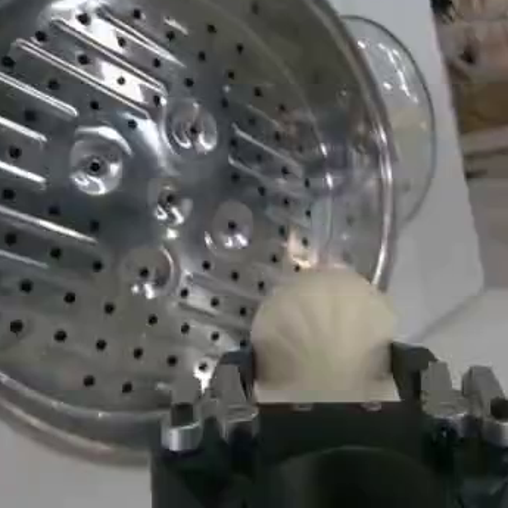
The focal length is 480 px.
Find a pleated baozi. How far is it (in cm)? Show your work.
Position in the image: (321, 333)
Opposite edges: (252, 334), (393, 334)
Span in pixels = 393 - 252 = 141 px
Actual span ~ 6.0 cm
Distance from the camera = focal length * actual span / span in pixels = 480 * 6.0 / 141 = 20.4 cm
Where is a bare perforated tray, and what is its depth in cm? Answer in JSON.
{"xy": [124, 189], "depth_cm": 30.5}
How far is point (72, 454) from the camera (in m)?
0.221
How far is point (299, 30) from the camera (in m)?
0.336
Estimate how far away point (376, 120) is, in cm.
34.3
